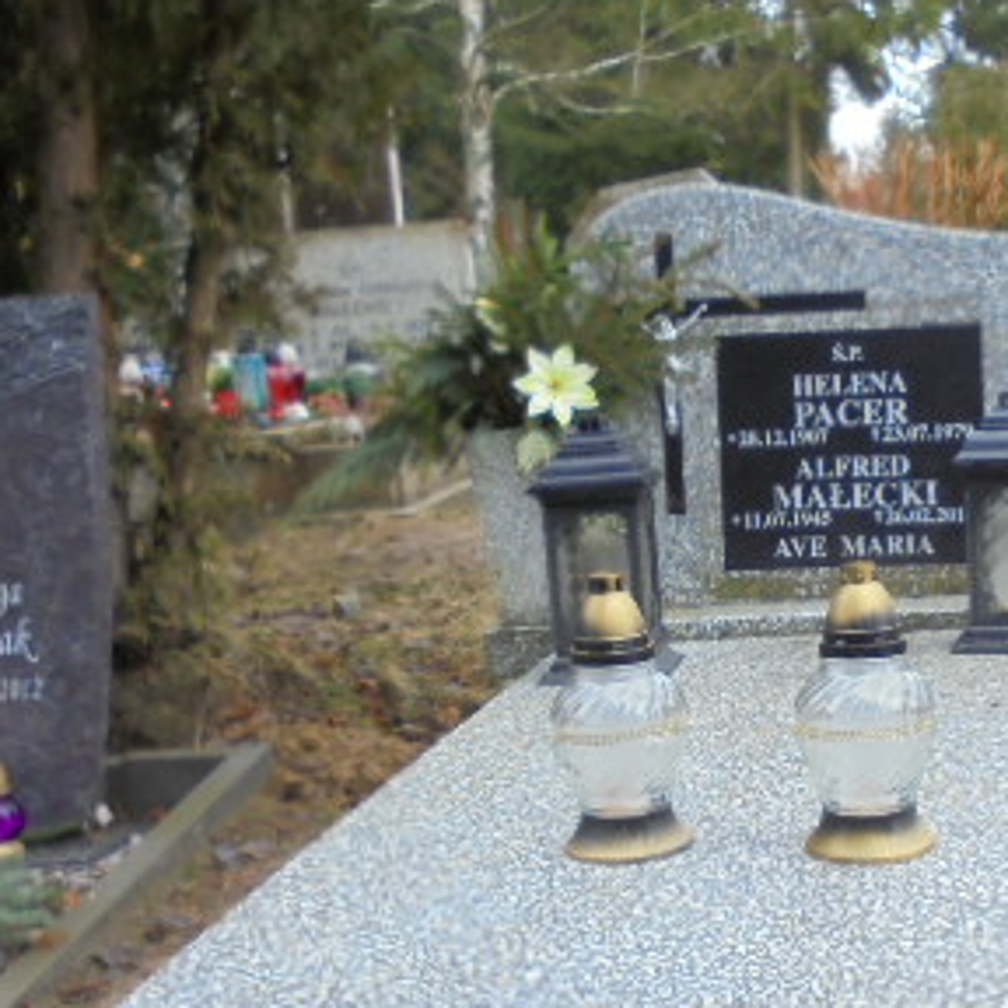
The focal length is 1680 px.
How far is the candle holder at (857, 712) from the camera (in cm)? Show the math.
Edges: (865, 561), (865, 864)
True size ≈ 27.9 cm
Size in the image = 864 - 561 = 303 px
Depth = focal length × true size / size in the image = 1680 × 27.9 / 303 = 154.7 cm
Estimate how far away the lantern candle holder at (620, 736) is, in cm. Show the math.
Edges: (613, 573), (620, 864)
True size ≈ 27.7 cm
Size in the image = √((620 - 613)² + (864 - 573)²) = 291 px
Depth = focal length × true size / size in the image = 1680 × 27.7 / 291 = 159.9 cm
